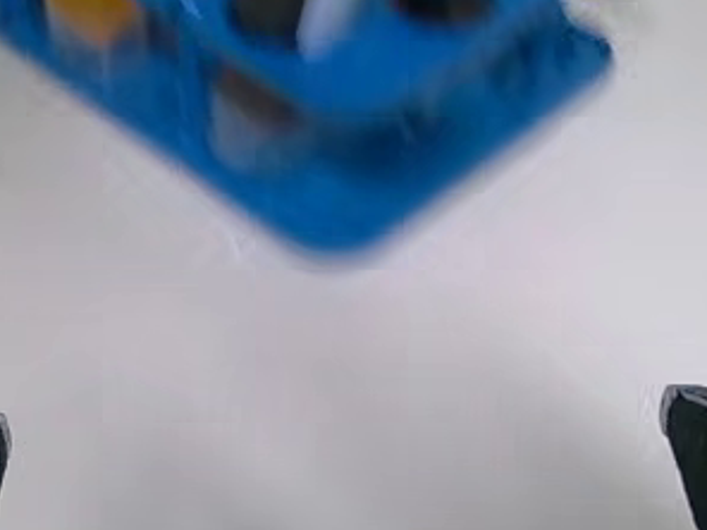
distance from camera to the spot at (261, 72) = 20 cm
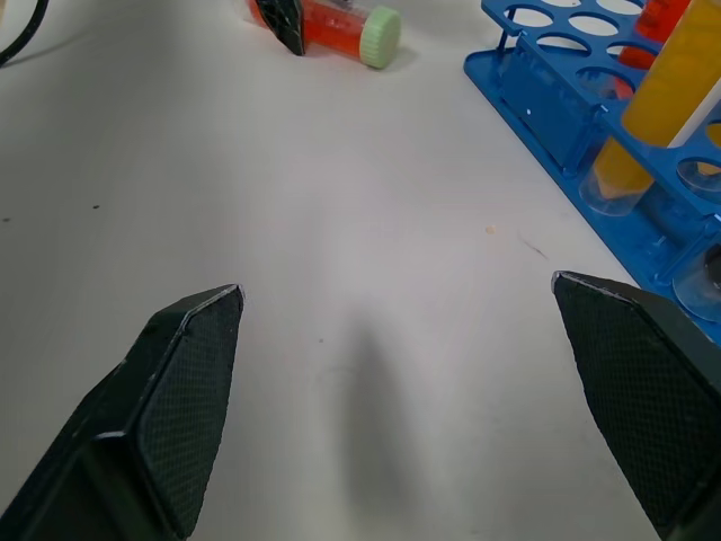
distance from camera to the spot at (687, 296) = 18 cm
